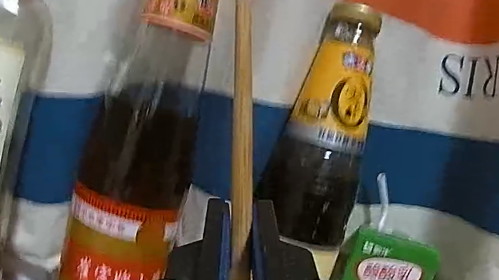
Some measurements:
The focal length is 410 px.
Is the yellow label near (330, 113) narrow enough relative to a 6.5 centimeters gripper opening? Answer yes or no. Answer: Yes
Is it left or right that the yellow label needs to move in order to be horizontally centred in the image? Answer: Left
